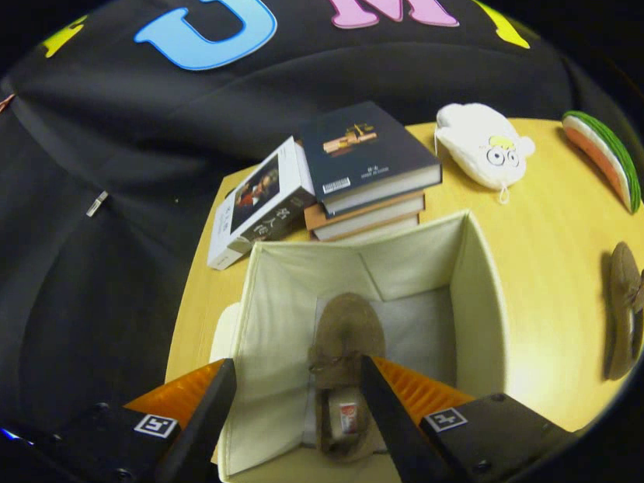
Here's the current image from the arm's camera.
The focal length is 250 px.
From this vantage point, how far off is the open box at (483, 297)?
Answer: 16cm.
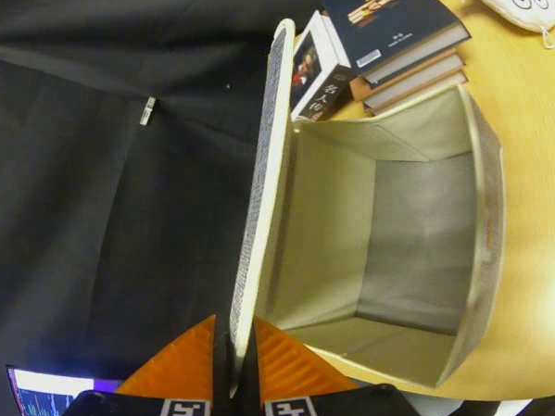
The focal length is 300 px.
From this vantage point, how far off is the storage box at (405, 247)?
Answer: 39cm.
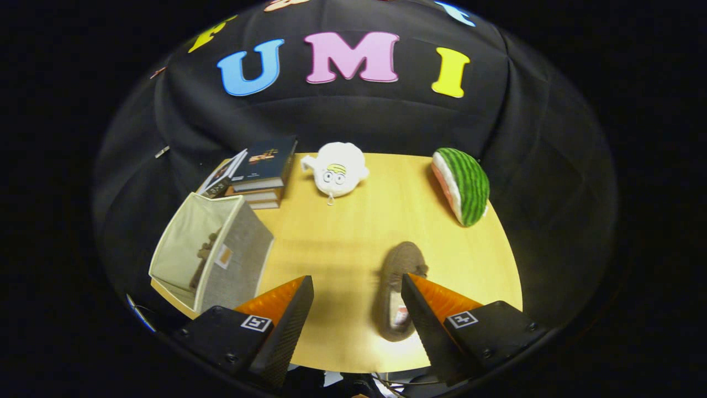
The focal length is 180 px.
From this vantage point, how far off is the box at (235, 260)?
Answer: 26cm.
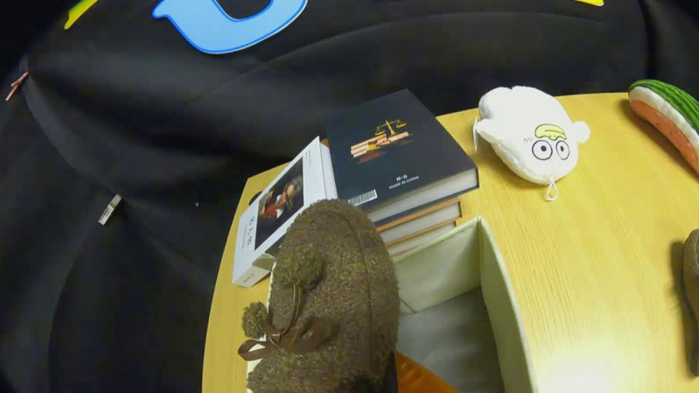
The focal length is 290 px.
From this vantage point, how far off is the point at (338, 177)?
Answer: 39cm.
